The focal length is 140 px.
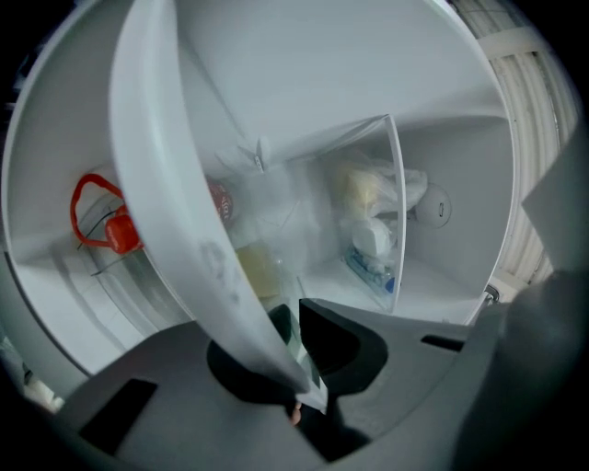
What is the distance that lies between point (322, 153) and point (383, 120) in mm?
230

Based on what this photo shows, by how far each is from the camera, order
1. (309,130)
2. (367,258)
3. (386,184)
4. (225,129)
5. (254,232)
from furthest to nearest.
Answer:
1. (254,232)
2. (367,258)
3. (386,184)
4. (309,130)
5. (225,129)

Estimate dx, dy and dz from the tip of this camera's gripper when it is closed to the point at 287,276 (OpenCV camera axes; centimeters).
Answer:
(-3.5, 10.5, 39.3)

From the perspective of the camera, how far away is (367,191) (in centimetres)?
28.8

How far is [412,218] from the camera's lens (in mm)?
363

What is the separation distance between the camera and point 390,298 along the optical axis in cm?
31.0

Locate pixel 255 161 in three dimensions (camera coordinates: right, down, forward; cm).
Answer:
(-8.4, -15.5, 27.3)

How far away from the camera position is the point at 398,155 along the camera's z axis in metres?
0.161

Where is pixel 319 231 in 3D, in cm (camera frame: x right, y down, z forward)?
(8.7, -0.8, 47.9)

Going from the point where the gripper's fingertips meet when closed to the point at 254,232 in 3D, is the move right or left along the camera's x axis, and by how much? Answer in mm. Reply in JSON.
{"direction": "left", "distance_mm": 135}

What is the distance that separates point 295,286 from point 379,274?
27.3 centimetres

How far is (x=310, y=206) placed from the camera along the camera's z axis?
17.54 inches

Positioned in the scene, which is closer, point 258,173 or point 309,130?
point 309,130

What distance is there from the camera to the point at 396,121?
17.0 cm

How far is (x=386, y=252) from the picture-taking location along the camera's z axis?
29.3 centimetres

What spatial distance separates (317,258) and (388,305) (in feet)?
0.931

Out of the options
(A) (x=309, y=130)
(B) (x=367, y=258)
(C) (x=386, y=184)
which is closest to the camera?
(A) (x=309, y=130)

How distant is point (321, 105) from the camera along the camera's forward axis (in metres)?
0.111

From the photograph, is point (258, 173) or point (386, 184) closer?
point (386, 184)

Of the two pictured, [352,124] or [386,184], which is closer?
[352,124]

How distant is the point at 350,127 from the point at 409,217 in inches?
14.05

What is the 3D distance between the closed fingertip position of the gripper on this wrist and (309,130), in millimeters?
219

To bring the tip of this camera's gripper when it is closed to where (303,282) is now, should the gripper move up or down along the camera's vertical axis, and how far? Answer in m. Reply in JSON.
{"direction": "down", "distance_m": 0.122}

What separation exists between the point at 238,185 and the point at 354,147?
358 millimetres

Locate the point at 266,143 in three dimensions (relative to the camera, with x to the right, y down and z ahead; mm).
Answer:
(-44, -139, 192)

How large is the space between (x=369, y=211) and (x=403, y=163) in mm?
201

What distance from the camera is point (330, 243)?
1.656ft
